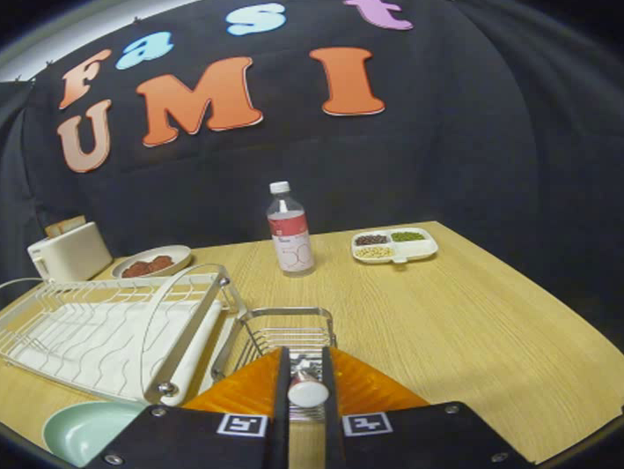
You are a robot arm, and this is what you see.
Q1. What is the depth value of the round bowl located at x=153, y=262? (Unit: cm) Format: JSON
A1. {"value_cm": 58.7}

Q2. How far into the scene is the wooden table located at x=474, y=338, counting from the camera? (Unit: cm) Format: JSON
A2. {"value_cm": 26.4}

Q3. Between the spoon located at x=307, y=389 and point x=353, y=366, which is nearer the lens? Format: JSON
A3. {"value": "spoon located at x=307, y=389"}

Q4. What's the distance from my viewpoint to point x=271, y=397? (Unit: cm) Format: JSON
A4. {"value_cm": 8.9}

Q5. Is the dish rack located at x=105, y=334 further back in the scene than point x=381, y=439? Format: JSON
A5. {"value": true}

